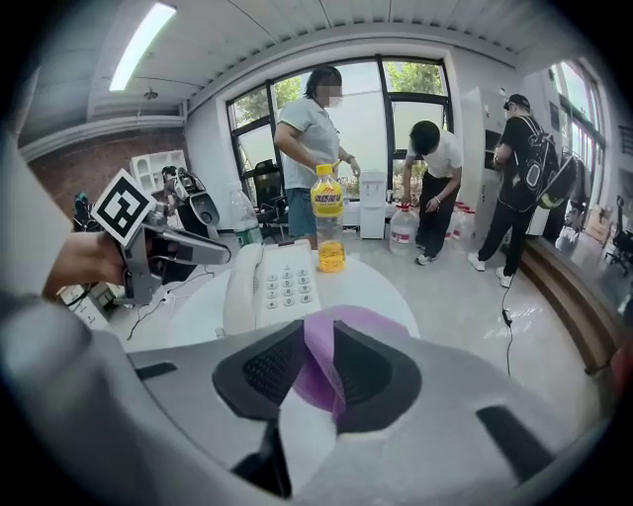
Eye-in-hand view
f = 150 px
camera-to-point x=271, y=320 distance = 21.2 cm.
depth to point x=308, y=256 = 31.4 cm.
sensor-to-point x=304, y=173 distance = 83.3 cm.
